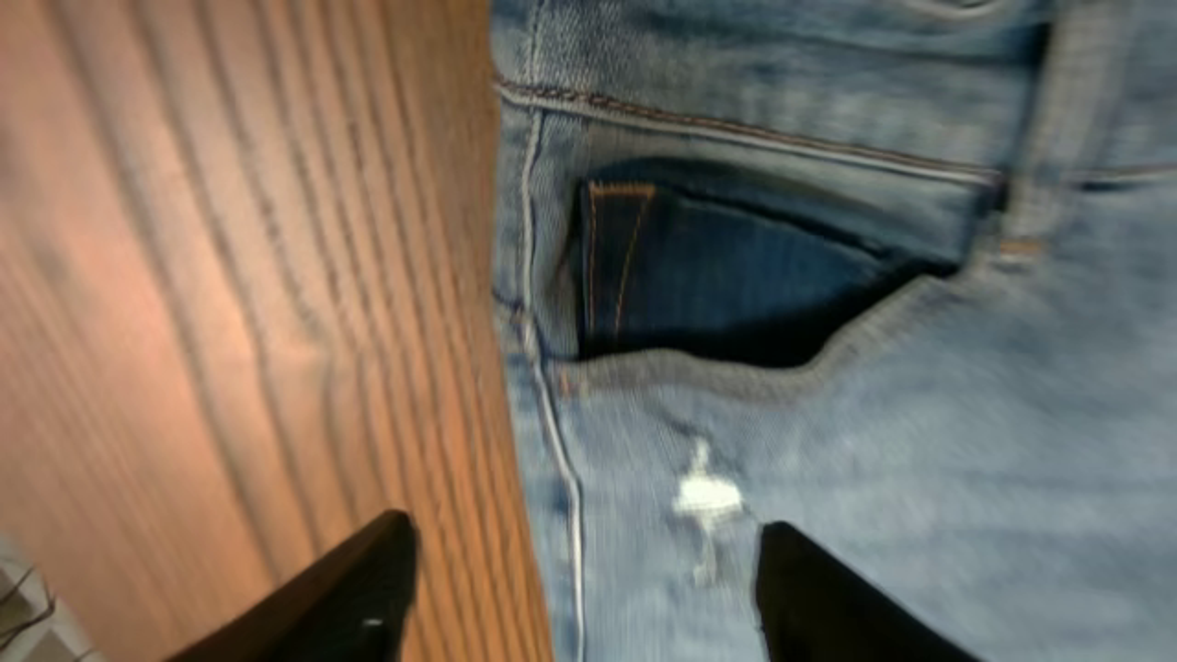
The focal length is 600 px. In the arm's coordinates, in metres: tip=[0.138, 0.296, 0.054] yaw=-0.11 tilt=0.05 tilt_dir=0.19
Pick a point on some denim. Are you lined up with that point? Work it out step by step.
Denim: pixel (909, 146)
Spot straight below the gripper: (577, 365)
Gap right in the picture ≈ 0.073 m
Gap up in the picture ≈ 0.053 m
Picture right, in the arm's axes = (cos(yaw), sin(yaw)) = (cos(-0.11), sin(-0.11)) = (0.994, -0.110)
Picture up, in the arm's axes = (-sin(yaw), cos(yaw)) = (0.110, 0.994)
Move = gap right · picture right + gap up · picture up = 0.073 · (0.994, -0.110) + 0.053 · (0.110, 0.994) = (0.078, 0.045) m
Goal = tip + move = (0.138, 0.296) + (0.078, 0.045) = (0.216, 0.341) m
Distance to move = √(0.078² + 0.045²) = 0.090 m
Lined up (within 0.02 m)? 0.090 ≥ 0.02, so no
